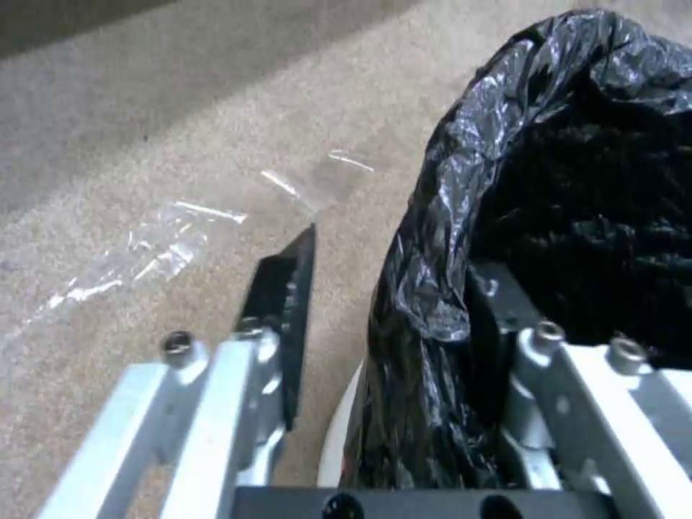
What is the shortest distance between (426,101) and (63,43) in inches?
17.18

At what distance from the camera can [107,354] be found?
29.8 centimetres

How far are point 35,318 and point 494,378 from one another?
362mm

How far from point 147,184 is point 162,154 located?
3.1cm

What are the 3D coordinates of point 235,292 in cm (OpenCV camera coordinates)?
(-10.7, 2.6, 34.2)

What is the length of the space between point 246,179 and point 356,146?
137mm

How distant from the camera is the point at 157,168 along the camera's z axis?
1.194 feet

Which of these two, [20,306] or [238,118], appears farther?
[238,118]

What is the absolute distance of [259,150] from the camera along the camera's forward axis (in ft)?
1.314

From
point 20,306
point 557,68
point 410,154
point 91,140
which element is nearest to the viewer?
point 557,68

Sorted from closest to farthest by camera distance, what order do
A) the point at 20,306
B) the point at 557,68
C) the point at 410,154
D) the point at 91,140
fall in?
the point at 557,68 < the point at 20,306 < the point at 91,140 < the point at 410,154

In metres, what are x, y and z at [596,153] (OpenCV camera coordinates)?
(0.124, -0.038, 0.173)

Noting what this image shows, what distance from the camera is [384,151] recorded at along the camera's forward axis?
445 millimetres

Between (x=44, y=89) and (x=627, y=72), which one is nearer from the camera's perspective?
(x=627, y=72)

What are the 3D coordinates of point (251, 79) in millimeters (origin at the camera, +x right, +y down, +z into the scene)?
(-114, -162, 428)

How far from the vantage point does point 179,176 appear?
1.203ft

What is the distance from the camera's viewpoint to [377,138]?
17.67 inches

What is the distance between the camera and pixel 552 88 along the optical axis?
151 mm

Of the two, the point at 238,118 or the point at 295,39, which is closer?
the point at 238,118

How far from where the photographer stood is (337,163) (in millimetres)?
421

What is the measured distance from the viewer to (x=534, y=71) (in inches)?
5.69

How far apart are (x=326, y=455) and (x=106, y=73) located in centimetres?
38.4

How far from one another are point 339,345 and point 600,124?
0.831 feet
